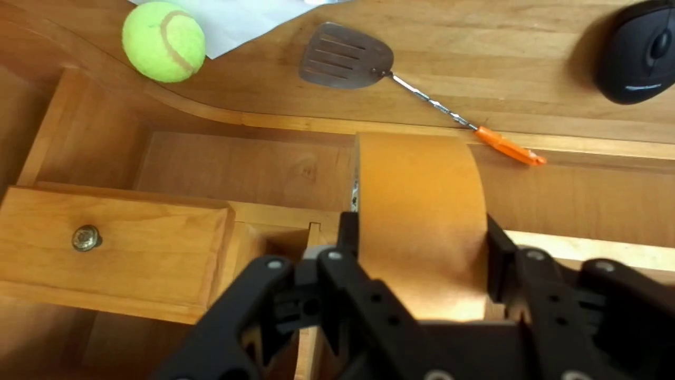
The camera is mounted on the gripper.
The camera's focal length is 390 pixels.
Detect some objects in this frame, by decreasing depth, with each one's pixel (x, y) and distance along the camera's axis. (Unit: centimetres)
- metal spatula: [337, 56]; 32.7 cm
- green tennis ball: [162, 41]; 29.3 cm
- black computer mouse: [636, 64]; 27.7 cm

